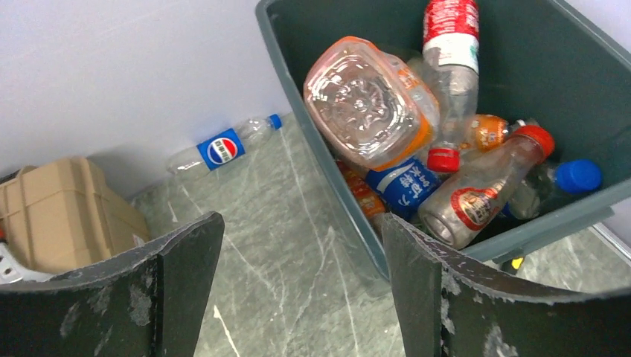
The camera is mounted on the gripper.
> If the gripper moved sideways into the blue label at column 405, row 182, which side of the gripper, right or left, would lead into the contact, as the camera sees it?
Right
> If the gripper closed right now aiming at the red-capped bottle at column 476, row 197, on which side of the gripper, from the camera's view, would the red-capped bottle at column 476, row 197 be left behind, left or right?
Right
